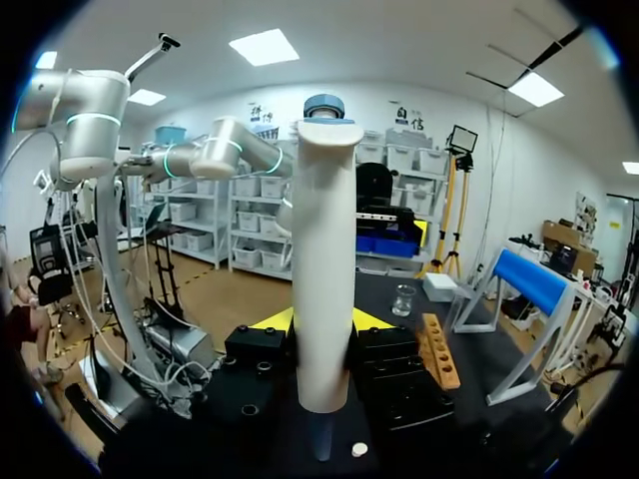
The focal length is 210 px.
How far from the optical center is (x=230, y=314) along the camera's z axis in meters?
1.634

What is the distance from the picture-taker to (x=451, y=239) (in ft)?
7.395

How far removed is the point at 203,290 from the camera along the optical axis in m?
1.934

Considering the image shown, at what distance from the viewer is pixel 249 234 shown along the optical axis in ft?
7.645

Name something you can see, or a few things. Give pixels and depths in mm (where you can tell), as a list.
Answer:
- rack [440,349]: 327 mm
- pipette [323,259]: 74 mm
- glass beaker [402,299]

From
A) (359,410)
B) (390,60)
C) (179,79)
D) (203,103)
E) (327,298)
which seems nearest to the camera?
(327,298)

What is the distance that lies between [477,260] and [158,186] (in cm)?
497.7

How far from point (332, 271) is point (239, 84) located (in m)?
3.438

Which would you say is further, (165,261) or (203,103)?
(203,103)

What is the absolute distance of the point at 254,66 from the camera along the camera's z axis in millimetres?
1911

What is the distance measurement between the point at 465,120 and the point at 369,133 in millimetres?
1445

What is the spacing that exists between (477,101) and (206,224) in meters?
4.174

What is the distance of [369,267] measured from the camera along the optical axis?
2211mm

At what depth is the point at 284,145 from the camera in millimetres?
2096

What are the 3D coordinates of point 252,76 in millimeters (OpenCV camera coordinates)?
(-979, -2140, 2174)

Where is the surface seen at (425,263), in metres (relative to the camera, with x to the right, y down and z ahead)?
(1.237, 0.378, 2.325)

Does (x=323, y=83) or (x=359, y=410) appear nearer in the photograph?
(x=359, y=410)

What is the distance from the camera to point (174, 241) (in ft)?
9.112
